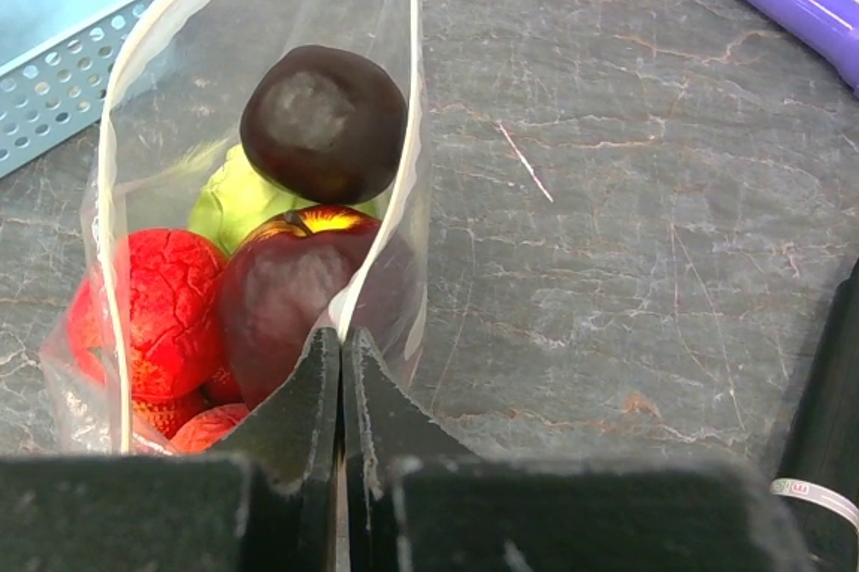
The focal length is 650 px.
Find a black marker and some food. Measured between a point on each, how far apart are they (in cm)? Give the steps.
Black marker: pixel (816, 484), depth ≈ 30.3 cm
Food: pixel (323, 114), depth ≈ 22.7 cm
Offset in the image plane ≈ 27.9 cm
Depth offset = 30.3 - 22.7 = 7.6 cm
Straight-line distance = √(offset in the image plane² + depth offset²) = √(27.9² + 7.6²) = 28.9 cm
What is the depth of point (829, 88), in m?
0.440
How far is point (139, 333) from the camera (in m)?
0.234
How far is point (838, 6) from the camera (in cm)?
42.1
